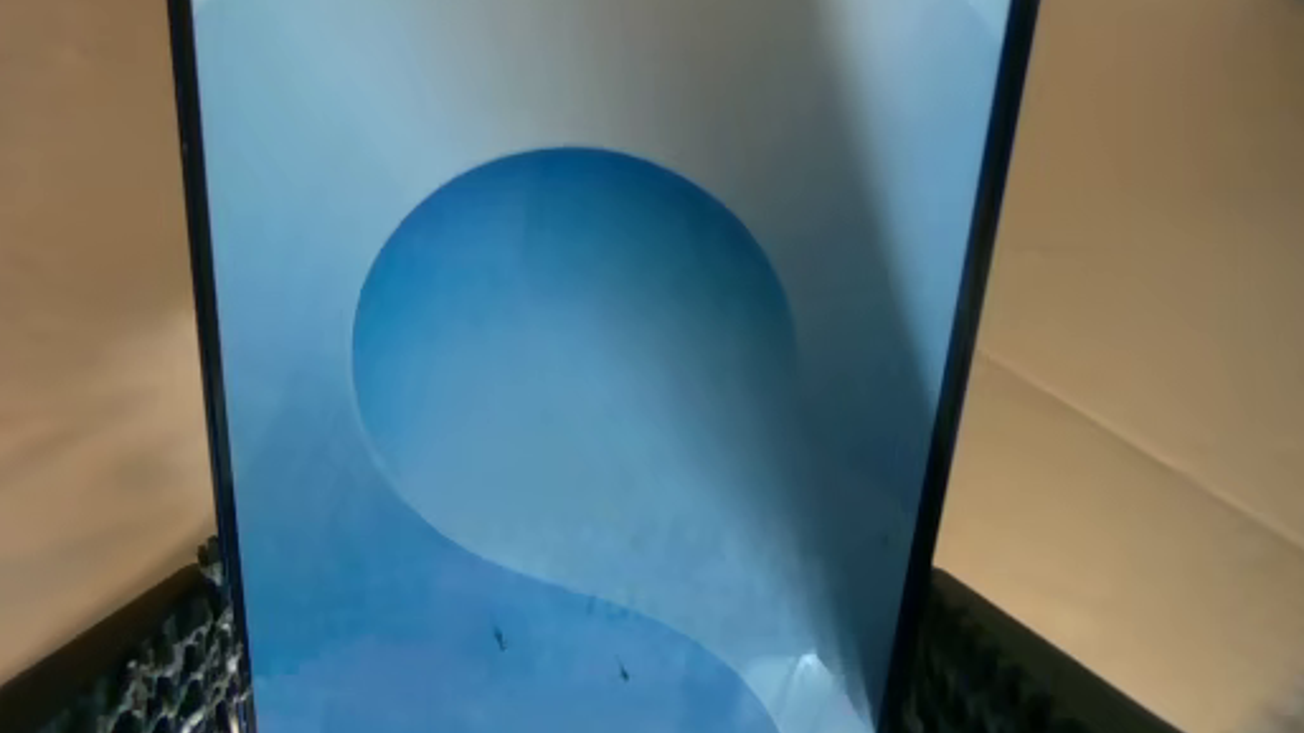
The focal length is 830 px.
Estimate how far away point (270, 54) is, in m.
0.074
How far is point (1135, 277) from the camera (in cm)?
78.7
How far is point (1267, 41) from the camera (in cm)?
73.9
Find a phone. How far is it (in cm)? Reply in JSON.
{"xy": [599, 100], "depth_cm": 7.4}
